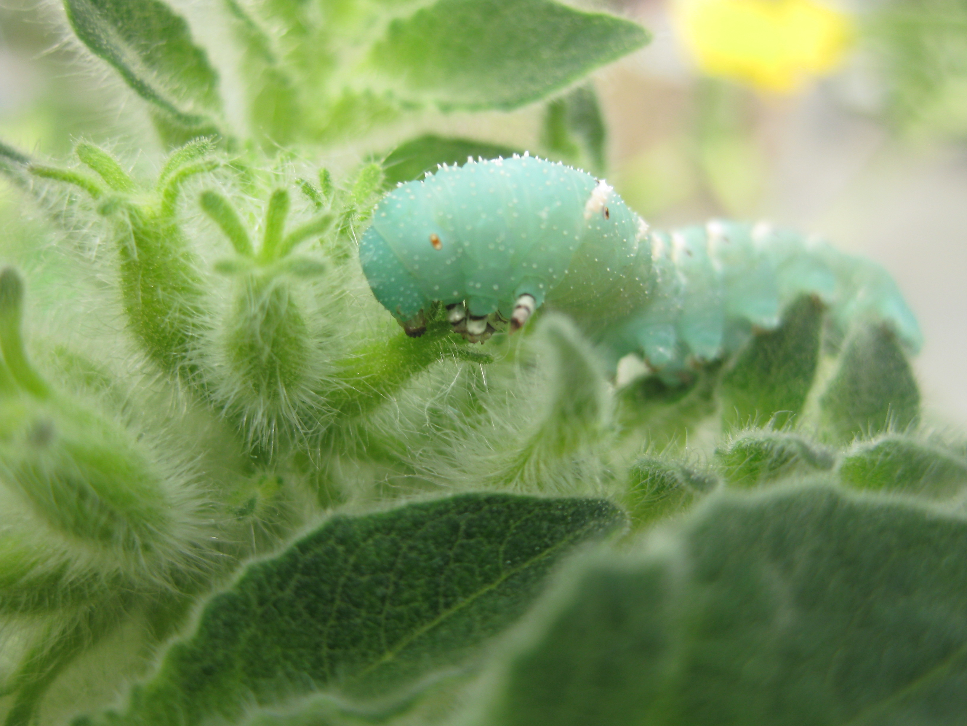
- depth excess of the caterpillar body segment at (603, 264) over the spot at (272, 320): 2.2 centimeters
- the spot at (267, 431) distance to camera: 7.9 centimeters
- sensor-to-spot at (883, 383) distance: 8.8 centimeters
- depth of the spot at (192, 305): 7.8 centimeters
